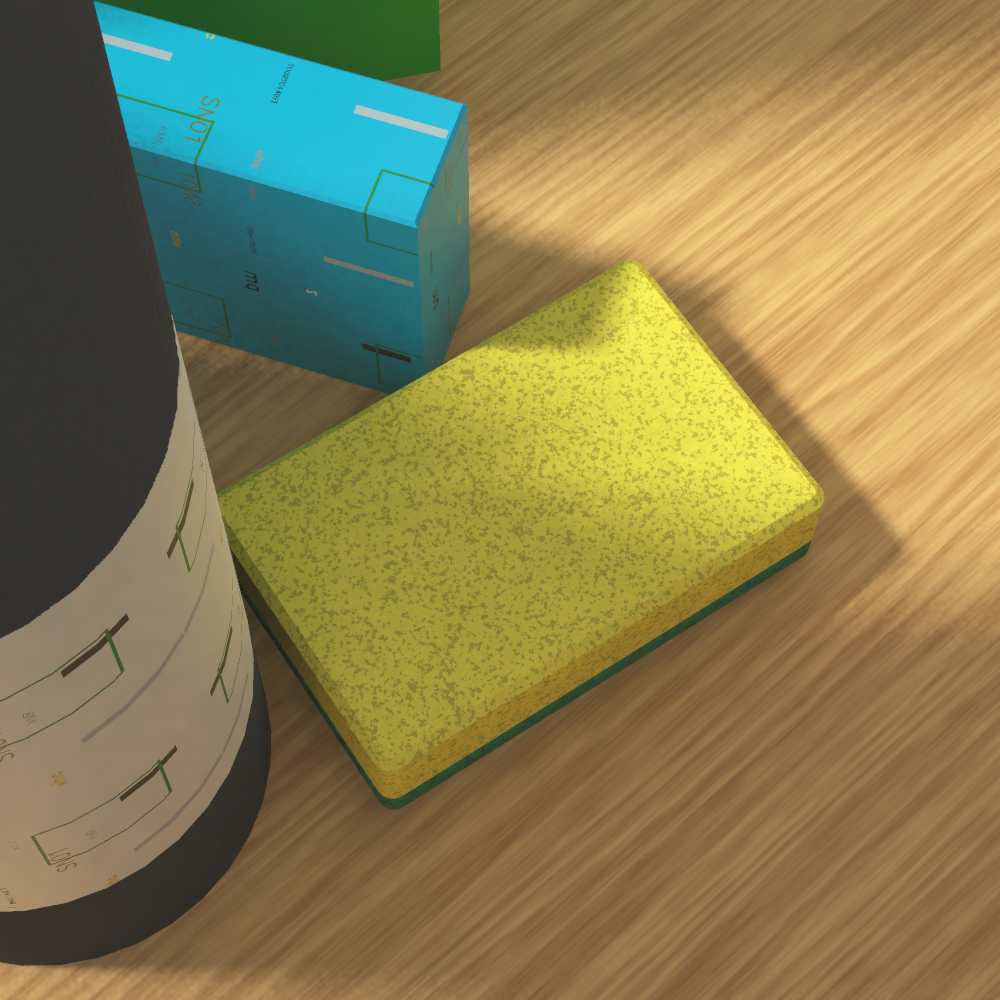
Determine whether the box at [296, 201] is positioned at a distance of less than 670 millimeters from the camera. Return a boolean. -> true
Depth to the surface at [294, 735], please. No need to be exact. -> The camera is 459 millimeters from the surface at [294, 735].
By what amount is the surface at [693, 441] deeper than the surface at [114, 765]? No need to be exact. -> 98 millimeters, approximately.
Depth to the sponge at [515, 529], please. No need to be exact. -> 450 millimeters, roughly.
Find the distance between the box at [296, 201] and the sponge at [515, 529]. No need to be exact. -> Roughly 78 millimeters in a straight line.
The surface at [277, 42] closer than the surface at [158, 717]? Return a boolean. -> false
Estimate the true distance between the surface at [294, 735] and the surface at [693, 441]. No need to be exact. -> Estimated: 101 millimeters.
